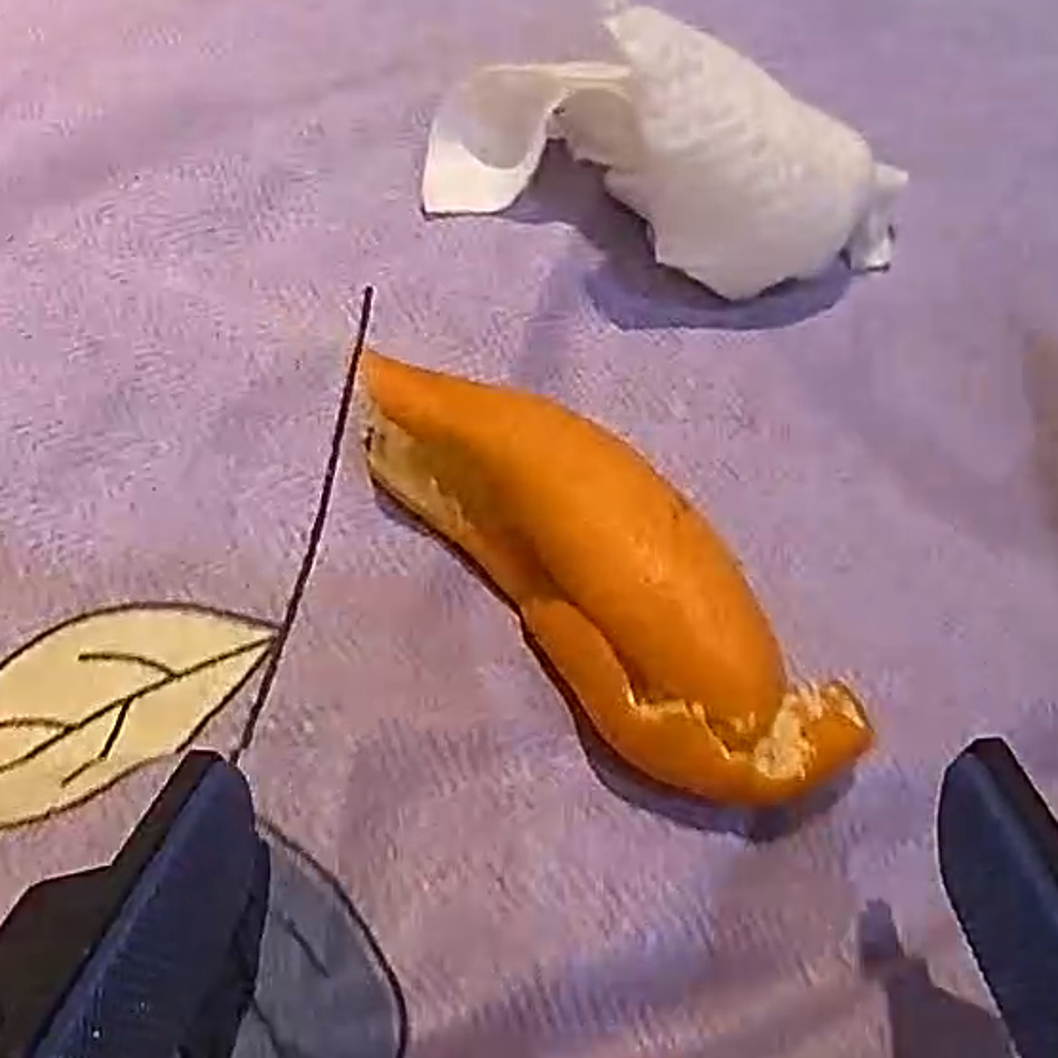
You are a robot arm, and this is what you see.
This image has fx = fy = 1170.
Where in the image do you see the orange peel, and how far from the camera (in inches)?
(592, 585), 5.8 inches
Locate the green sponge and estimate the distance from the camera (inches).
This photo doesn't show any green sponge.
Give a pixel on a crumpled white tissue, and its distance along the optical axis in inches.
(705, 147), 7.2 inches
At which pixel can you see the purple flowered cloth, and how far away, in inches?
(19, 168), 7.4 inches
